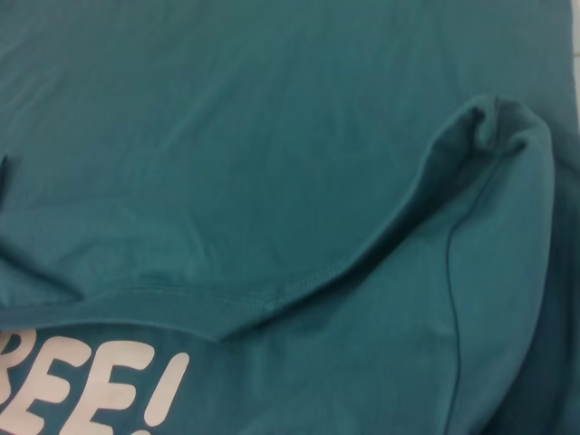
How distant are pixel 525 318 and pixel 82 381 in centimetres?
21.4

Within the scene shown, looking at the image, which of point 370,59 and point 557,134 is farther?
point 370,59

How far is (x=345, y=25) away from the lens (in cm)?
35.7

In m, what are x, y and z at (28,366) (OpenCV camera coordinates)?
(-0.145, 0.080, 0.301)

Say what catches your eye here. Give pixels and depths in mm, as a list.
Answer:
- shirt [227,136]: 342 mm
- letters [91,390]: 278 mm

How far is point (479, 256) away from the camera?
23.7cm

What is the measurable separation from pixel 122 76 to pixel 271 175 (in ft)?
0.582

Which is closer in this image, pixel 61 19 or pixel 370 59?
pixel 370 59

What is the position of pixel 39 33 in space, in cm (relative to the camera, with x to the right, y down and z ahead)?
(-23.2, -16.9, 50.0)

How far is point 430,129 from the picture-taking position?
289 millimetres

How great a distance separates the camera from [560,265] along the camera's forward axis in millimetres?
228

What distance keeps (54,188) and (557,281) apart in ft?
1.021

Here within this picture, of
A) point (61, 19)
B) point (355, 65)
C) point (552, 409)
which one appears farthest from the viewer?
point (61, 19)

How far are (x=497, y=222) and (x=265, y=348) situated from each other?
0.118 meters

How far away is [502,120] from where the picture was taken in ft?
0.810

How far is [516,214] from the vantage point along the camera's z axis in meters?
0.229

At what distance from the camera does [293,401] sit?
9.37 inches

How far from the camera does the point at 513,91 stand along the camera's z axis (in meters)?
0.283
